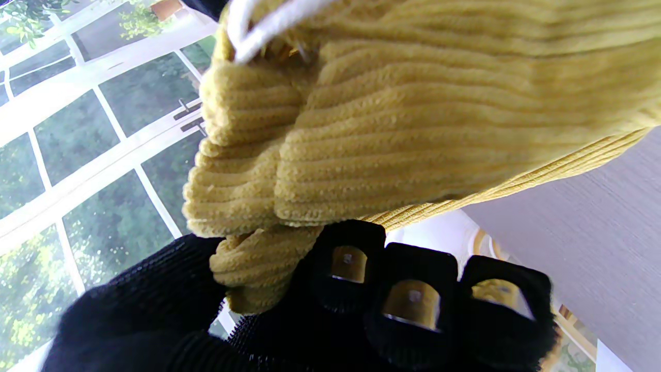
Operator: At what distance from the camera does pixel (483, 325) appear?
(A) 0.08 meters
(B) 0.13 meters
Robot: (A)
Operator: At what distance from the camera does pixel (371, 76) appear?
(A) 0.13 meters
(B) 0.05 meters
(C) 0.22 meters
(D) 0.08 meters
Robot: (D)
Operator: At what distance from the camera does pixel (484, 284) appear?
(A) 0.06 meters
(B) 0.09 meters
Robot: (B)
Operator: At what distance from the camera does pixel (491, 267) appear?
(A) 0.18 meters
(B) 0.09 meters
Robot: (B)
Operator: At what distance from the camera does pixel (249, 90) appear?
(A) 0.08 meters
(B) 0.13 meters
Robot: (A)
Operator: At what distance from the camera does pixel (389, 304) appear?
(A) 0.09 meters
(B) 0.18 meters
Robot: (A)
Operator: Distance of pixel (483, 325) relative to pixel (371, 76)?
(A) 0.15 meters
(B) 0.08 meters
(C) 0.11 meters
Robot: (B)
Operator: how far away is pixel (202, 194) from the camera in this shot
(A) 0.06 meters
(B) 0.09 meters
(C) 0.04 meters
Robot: (B)
